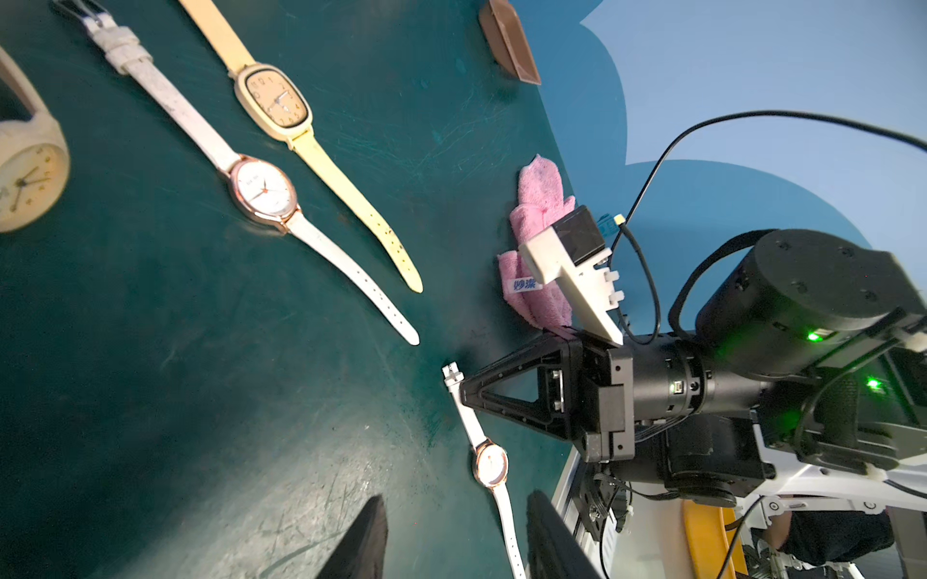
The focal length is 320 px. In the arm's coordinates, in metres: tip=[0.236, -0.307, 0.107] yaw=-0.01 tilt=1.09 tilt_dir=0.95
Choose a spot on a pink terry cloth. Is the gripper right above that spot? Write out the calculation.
Pink terry cloth: pixel (542, 306)
Where the gripper would land: (311, 476)
Error right in the image: about 0.199 m
Error up in the image: about 0.130 m
Image right, in the arm's axes = (cos(yaw), sin(yaw)) = (cos(-0.01), sin(-0.01)) = (1.000, -0.010)
Image up, in the arm's axes = (-sin(yaw), cos(yaw)) = (0.010, 1.000)
Move = error right * image right + error up * image up = 0.199 * (1.000, -0.010) + 0.130 * (0.010, 1.000) = (0.200, 0.128) m
Goal = tip + move = (0.236, -0.307) + (0.200, 0.128) = (0.436, -0.179) m
Length of the move = sqrt(0.200^2 + 0.128^2) = 0.237 m
Lined up (within 0.02 m)? 0.237 >= 0.02, so no
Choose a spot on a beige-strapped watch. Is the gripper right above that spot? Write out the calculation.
Beige-strapped watch: pixel (272, 99)
Where the gripper would land: (311, 476)
Error right in the image: about -0.052 m
Error up in the image: about 0.179 m
Image right, in the arm's axes = (cos(yaw), sin(yaw)) = (cos(-0.01), sin(-0.01)) = (1.000, -0.010)
Image up, in the arm's axes = (-sin(yaw), cos(yaw)) = (0.010, 1.000)
Move = error right * image right + error up * image up = -0.052 * (1.000, -0.010) + 0.179 * (0.010, 1.000) = (-0.050, 0.180) m
Goal = tip + move = (0.236, -0.307) + (-0.050, 0.180) = (0.186, -0.127) m
Length of the move = sqrt((-0.050)^2 + 0.180^2) = 0.187 m
Lined up (within 0.02 m)? 0.187 >= 0.02, so no
